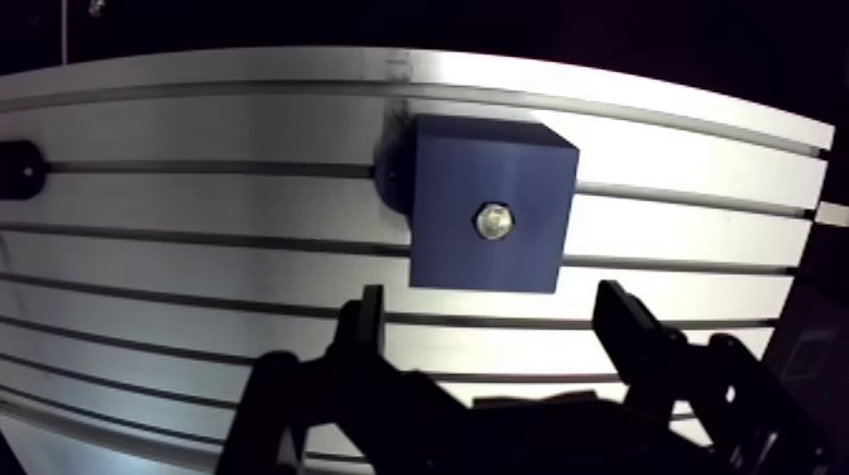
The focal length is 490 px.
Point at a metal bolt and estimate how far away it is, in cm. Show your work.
Location: (493, 220)
Endpoints: (475, 221), (513, 221)
Apparent size = 513 - 475 = 38 px
Actual size: about 1.8 cm
Distance = focal length * actual size / apparent size = 490 * 1.8 / 38 = 23.2 cm
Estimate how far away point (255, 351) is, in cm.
34.1
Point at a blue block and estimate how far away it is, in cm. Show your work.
Location: (499, 162)
Endpoints: (413, 201), (568, 208)
Apparent size = sqrt((568 - 413)^2 + (208 - 201)^2) = 155 px
Actual size: about 7.2 cm
Distance = focal length * actual size / apparent size = 490 * 7.2 / 155 = 22.8 cm
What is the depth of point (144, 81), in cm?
26.2
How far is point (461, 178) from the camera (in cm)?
21.2
